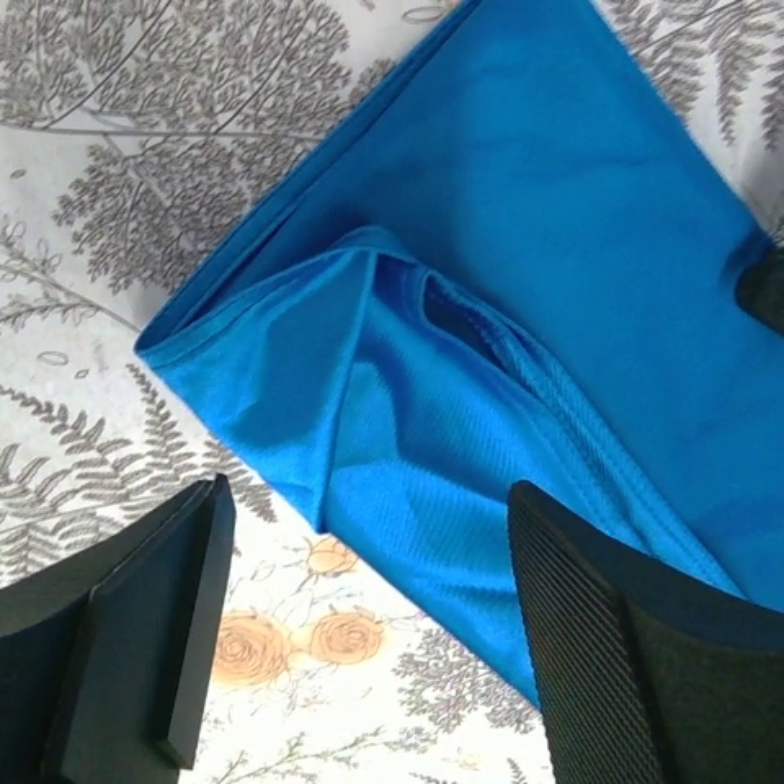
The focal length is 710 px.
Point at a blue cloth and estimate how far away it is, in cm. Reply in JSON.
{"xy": [456, 327], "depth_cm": 20.5}
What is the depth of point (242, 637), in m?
0.26
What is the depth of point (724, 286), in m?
0.21
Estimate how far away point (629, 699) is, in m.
0.08
